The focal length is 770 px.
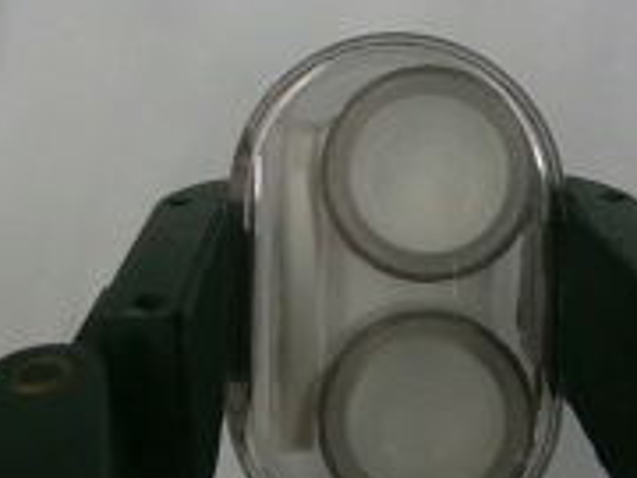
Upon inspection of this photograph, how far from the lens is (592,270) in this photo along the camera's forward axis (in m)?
0.079

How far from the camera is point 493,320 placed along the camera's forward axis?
0.082 m

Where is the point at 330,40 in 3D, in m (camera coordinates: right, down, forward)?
(0.002, -0.039, 0.148)

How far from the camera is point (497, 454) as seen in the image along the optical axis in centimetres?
8.4

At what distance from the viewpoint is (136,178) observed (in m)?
0.151

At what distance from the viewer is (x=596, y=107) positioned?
0.141 meters

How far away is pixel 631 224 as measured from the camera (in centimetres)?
8.1

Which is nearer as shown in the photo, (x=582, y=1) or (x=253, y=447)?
(x=253, y=447)

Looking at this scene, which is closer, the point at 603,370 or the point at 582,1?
the point at 603,370

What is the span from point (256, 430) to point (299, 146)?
3.1 cm

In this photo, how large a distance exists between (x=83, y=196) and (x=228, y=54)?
40 mm

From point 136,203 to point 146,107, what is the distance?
0.019 meters

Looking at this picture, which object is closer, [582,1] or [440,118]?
[440,118]

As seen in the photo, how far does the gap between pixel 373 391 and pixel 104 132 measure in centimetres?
9.4

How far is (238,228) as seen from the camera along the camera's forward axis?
8.5 centimetres

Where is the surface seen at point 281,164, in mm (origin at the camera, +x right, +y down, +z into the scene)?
(-4, -8, 83)

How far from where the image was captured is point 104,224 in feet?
0.496

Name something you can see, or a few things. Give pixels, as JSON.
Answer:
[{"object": "small clear oval case", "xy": [394, 292]}]
